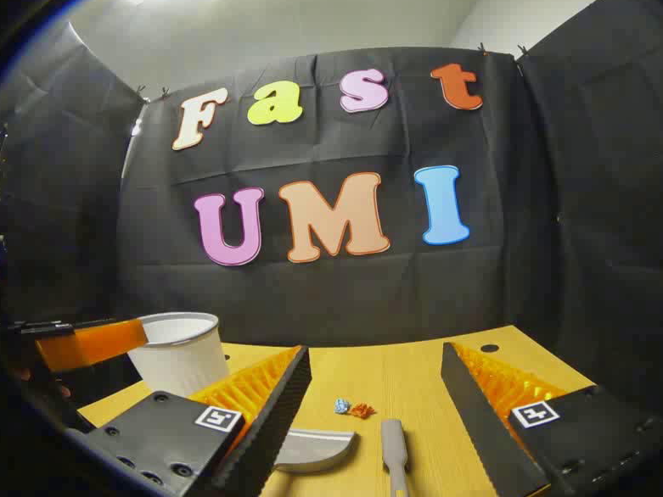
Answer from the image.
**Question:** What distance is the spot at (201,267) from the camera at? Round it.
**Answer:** 106 centimeters

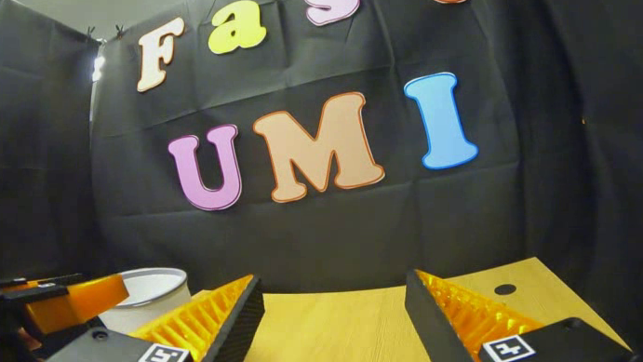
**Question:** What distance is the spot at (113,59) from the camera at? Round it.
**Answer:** 94 centimeters

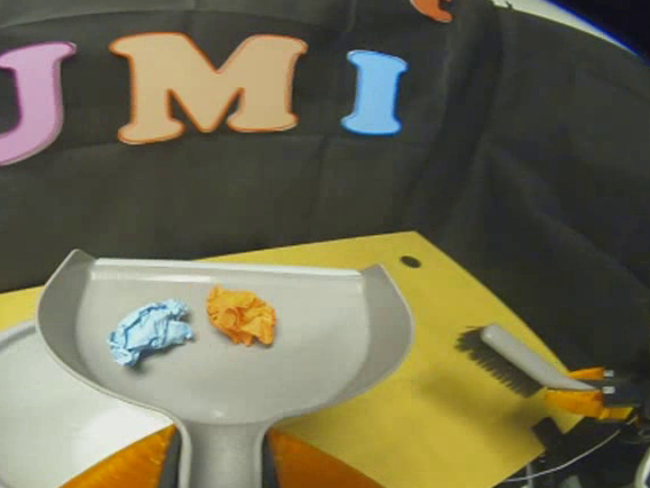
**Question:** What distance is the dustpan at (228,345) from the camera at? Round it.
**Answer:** 19 centimeters

